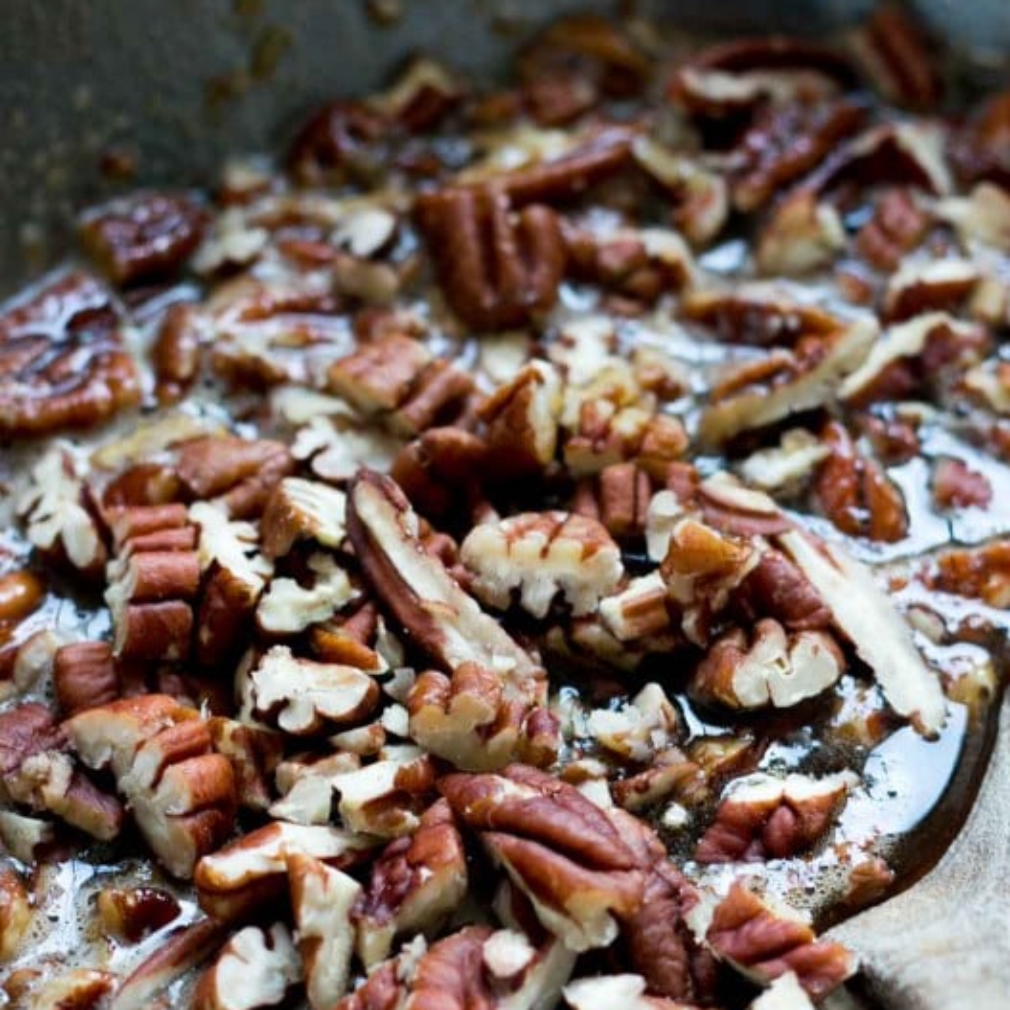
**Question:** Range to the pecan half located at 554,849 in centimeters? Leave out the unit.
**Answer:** 26.1

